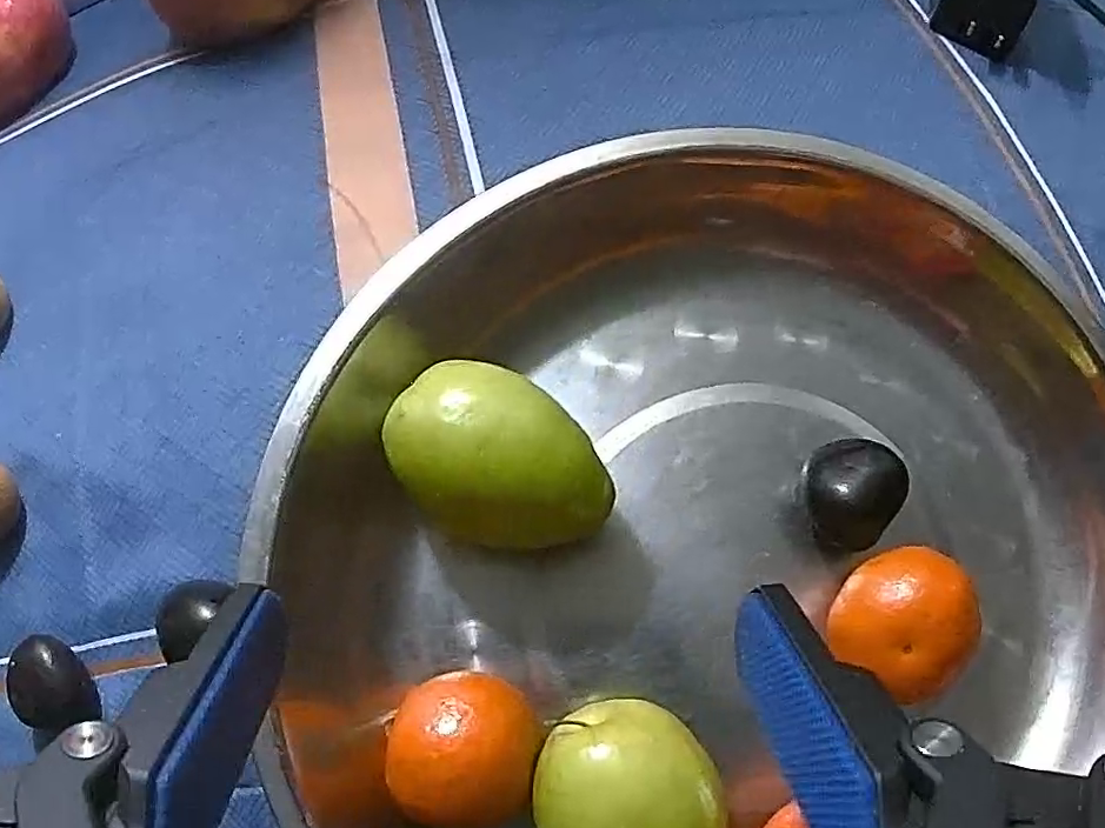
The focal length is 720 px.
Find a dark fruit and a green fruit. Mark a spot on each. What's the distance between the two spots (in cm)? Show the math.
Dark fruit: pixel (851, 480), depth ~ 15.5 cm
Green fruit: pixel (492, 459), depth ~ 15.4 cm
Offset across the image ~ 8.4 cm
Depth offset = 15.5 - 15.4 = 0.1 cm
Distance = sqrt(offset across the image**2 + depth offset**2) = sqrt(8.4**2 + 0.1**2) = 8.4 cm
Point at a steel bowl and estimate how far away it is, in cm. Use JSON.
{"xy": [727, 305], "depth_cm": 19.4}
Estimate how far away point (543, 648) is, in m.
0.169
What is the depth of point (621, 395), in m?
0.190
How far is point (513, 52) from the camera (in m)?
0.236
